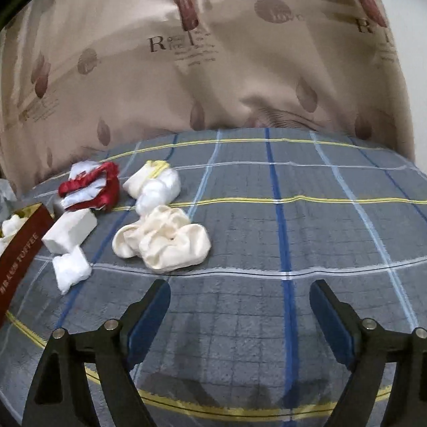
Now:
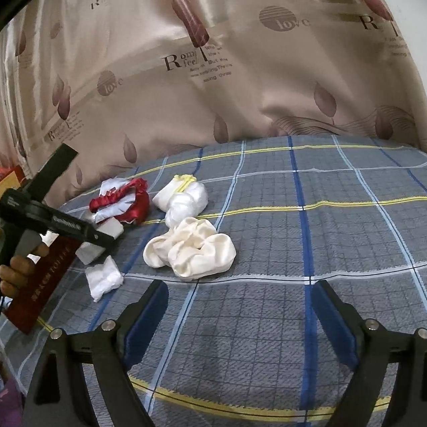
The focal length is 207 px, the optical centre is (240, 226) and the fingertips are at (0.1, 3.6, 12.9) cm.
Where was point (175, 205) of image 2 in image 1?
[147, 191]
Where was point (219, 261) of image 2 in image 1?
[193, 253]
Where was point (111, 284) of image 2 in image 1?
[79, 275]
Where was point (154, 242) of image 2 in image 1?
[124, 230]
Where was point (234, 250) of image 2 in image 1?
[209, 242]
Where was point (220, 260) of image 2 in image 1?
[194, 252]
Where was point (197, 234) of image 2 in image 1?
[170, 224]
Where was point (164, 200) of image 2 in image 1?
[135, 186]
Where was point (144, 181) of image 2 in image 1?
[116, 166]
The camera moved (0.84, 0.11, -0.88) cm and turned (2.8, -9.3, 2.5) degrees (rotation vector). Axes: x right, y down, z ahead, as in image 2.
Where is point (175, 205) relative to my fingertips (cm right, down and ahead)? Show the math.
In image 1: (147, 191)
Lens distortion: small
Corrected for the turn = (147, 191) rotated by (-2.8, 9.3, -2.5) degrees = (184, 206)
Shift in x = 184 − 175 = 9 px, too small to triangulate
Depth by eye ≈ 26.2 cm
Right of the camera ≈ -8.5 cm
Down from the camera ≈ -2.8 cm
From the fingertips = (right, down, depth) − fingertips = (-8.5, -2.8, 26.2) − (0.1, 3.6, 12.9) = (-8.6, -6.4, 13.3) cm
Between the fingers? no
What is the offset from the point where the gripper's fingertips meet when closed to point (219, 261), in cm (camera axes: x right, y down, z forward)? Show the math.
In image 1: (193, 253)
Lens distortion: too large to triangulate
Depth by eye ≈ 18.1 cm
Right of the camera = (x − centre x) × depth / focal length = (219 − 240) × 18.1 / 207 = -1.8 cm
Down from the camera = (y − centre y) × depth / focal length = (261 − 226) × 18.1 / 207 = 3.1 cm
From the fingertips = (right, down, depth) − fingertips = (-1.8, 3.1, 18.1) − (0.1, 3.6, 12.9) = (-1.9, -0.5, 5.2) cm
Between the fingers? no
